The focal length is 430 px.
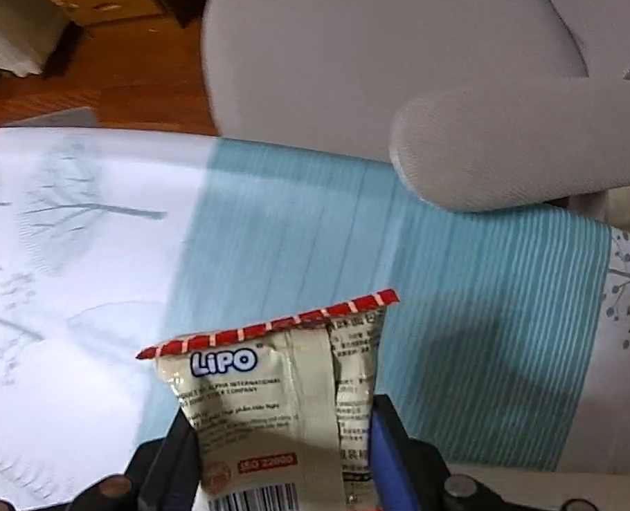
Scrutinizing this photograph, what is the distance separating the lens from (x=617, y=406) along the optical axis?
18.6cm

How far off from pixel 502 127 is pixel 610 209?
0.477m

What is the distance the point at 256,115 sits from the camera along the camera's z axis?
0.463 metres

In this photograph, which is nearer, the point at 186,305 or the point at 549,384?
the point at 549,384

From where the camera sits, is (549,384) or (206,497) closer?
(206,497)

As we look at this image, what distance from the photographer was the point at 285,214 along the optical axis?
233mm

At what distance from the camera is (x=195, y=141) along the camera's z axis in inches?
9.86

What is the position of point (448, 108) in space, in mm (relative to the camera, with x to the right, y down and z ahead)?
(68, -76, 201)

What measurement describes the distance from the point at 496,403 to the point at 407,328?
63 mm

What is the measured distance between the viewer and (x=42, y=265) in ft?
0.834

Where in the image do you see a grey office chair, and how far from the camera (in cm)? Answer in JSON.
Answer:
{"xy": [389, 27], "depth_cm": 45.9}

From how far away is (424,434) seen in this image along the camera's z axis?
0.201 m

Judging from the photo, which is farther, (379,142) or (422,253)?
(379,142)

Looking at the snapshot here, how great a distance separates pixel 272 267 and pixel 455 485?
0.169 m

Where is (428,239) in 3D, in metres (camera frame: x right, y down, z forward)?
(0.060, -0.009, 0.219)

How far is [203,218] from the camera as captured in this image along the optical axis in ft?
0.788

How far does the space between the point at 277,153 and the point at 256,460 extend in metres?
0.177

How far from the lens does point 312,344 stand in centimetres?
10.9
